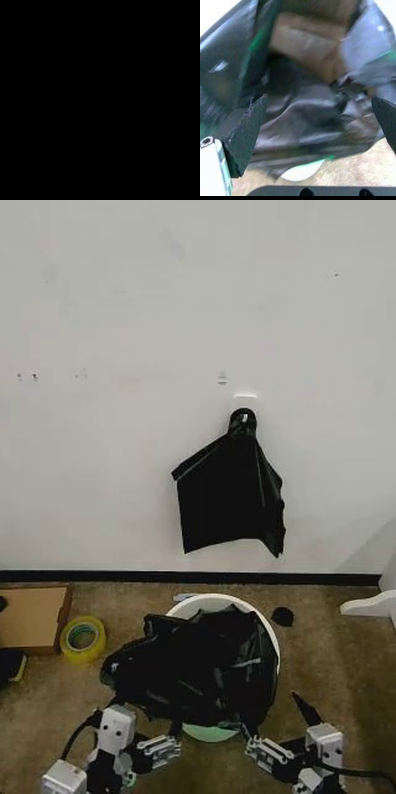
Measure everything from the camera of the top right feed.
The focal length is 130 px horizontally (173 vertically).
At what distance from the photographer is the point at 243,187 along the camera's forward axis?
393 millimetres

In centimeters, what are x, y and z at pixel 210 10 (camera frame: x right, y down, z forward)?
(-28.9, -21.9, 46.1)

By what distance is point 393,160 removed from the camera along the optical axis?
476 millimetres

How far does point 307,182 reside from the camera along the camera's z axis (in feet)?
1.36

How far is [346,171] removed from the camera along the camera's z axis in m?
0.45

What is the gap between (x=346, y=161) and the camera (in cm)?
46.2

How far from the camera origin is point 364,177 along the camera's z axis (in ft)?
1.44

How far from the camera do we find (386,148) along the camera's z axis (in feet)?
1.63

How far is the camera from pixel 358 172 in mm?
447

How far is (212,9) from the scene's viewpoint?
0.46m
